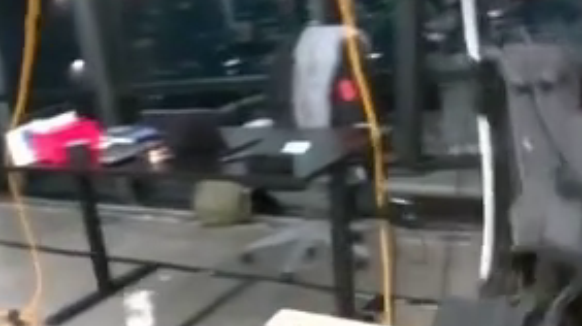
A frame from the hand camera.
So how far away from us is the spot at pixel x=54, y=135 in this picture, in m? 2.81
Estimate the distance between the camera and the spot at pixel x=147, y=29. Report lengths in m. 4.34
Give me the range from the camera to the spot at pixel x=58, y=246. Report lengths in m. 4.04
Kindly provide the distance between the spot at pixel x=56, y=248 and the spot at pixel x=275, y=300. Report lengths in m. 1.72
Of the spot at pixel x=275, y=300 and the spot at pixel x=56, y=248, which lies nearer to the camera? spot at pixel x=275, y=300
